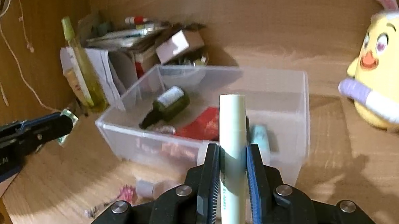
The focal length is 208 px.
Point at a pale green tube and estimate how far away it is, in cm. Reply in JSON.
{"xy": [232, 156], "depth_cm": 11.3}
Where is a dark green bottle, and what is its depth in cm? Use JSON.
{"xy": [169, 107], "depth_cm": 31.8}
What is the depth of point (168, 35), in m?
0.364
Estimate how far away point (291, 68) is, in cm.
40.4
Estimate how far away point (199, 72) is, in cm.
33.7
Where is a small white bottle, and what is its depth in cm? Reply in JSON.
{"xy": [147, 188], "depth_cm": 21.8}
